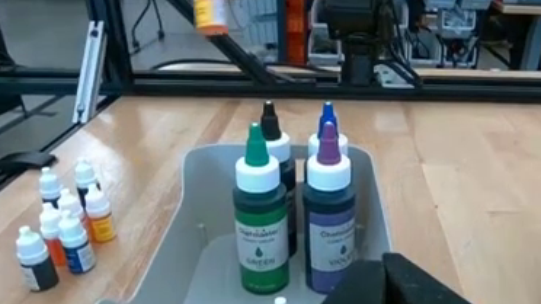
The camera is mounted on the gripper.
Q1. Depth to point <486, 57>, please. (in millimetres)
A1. 2653 millimetres

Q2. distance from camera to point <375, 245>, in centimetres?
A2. 28.2 centimetres

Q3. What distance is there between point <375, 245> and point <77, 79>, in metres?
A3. 0.621 metres

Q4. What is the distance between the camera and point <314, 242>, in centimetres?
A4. 30.7 centimetres

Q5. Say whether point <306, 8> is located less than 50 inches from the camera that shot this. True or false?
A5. false

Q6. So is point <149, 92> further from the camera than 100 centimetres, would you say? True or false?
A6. false

